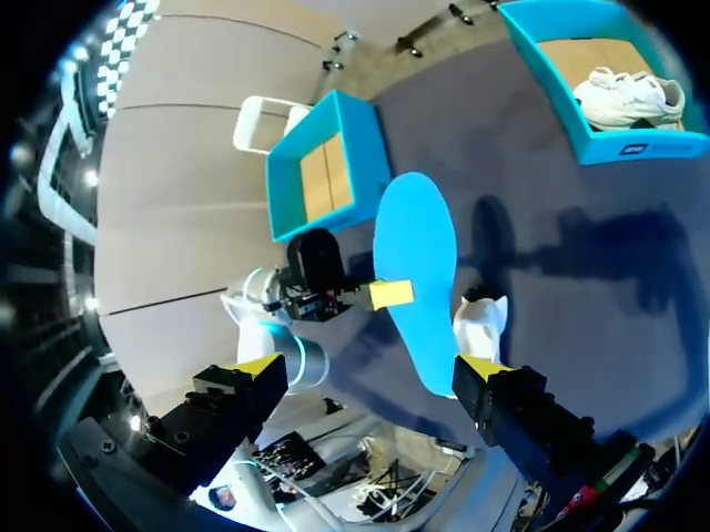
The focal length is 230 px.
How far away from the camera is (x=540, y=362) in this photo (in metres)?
0.347

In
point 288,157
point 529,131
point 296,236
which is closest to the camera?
point 296,236

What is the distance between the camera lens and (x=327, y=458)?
1211 millimetres

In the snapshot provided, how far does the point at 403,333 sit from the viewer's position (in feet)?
0.803

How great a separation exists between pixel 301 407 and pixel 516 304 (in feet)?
7.188

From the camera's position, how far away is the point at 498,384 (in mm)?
73

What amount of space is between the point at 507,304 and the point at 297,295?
14.57 inches

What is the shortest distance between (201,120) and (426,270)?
1929mm

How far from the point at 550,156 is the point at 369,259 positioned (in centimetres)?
48.7

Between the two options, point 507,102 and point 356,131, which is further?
point 356,131

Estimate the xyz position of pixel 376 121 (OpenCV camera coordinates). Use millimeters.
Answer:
(14, -385, 505)

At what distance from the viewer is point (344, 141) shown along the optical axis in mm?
411

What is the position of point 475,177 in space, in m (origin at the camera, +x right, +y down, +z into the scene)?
(0.201, -0.183, 0.393)

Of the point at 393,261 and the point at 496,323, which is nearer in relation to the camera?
the point at 393,261

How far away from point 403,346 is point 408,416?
0.799ft

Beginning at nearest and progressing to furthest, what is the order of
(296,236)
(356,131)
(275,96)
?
1. (296,236)
2. (356,131)
3. (275,96)

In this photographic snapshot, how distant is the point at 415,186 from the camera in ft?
0.710

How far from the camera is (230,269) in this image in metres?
1.430

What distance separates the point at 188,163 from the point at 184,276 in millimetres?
822

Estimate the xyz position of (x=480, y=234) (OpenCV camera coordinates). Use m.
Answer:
(0.210, -0.073, 0.409)

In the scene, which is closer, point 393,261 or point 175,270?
point 393,261

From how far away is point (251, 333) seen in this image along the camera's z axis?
352 mm

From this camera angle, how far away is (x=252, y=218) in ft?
5.501
